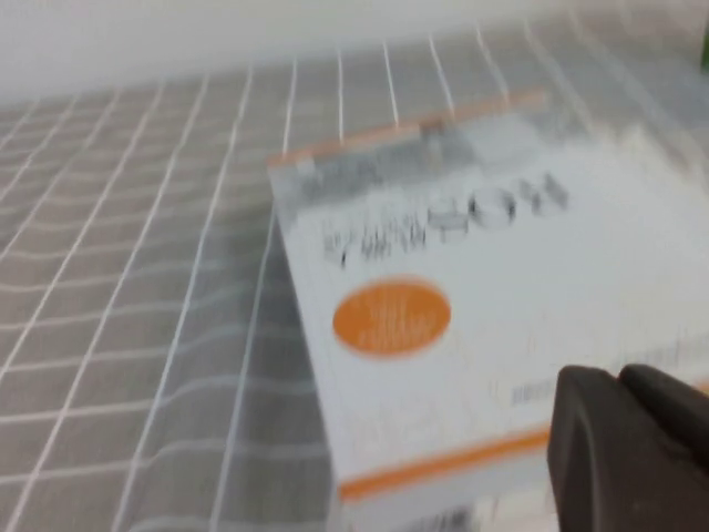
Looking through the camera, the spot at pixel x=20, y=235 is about 0.524m away.
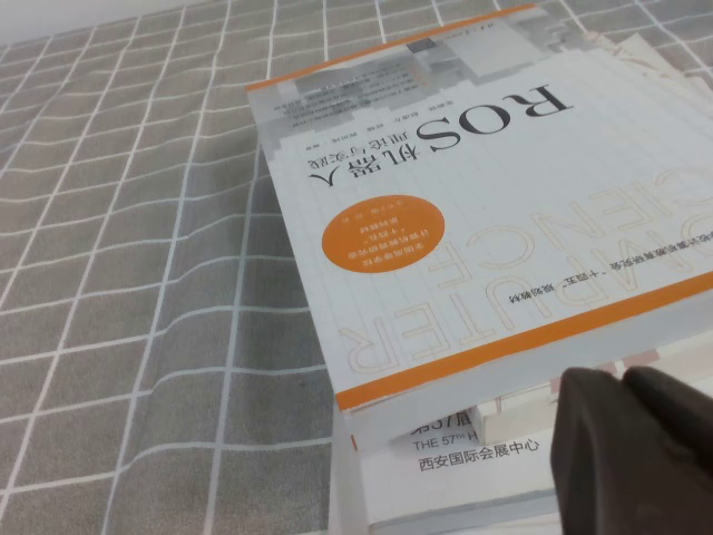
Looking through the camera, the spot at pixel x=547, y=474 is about 0.228m away.
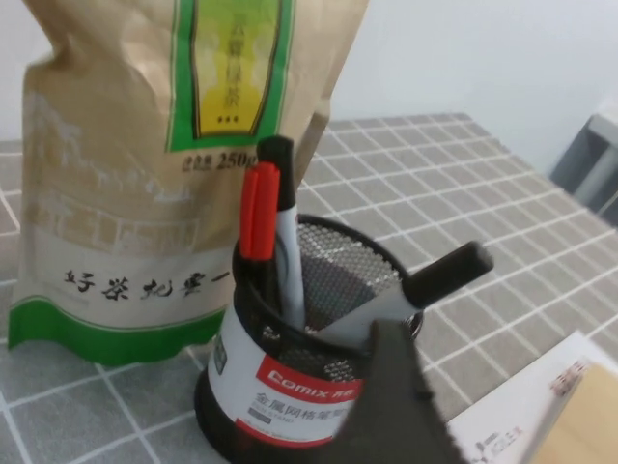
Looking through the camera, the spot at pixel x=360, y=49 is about 0.610m away.
